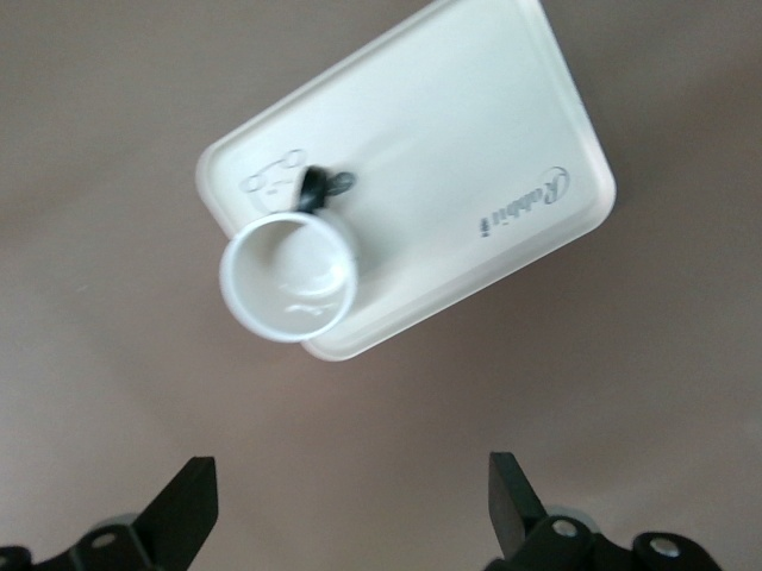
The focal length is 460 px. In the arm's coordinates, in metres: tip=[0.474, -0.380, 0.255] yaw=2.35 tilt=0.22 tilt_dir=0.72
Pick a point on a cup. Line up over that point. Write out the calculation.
Cup: pixel (289, 267)
Going straight down, the gripper lands at: (376, 271)
Gap right in the picture ≈ -0.078 m
Gap up in the picture ≈ 0.005 m
Picture right, in the arm's axes = (cos(yaw), sin(yaw)) = (cos(2.35), sin(2.35)) = (-0.703, 0.711)
Picture up, in the arm's axes = (-sin(yaw), cos(yaw)) = (-0.711, -0.703)
Move = gap right × picture right + gap up × picture up = -0.078 × (-0.703, 0.711) + 0.005 × (-0.711, -0.703) = (0.051, -0.059) m
Target = tip + move = (0.474, -0.380) + (0.051, -0.059) = (0.525, -0.439) m
Distance to move = √(0.051² + (-0.059)²) = 0.078 m
Lined up before moving (within 0.02 m)? 0.078 ≥ 0.02, so no
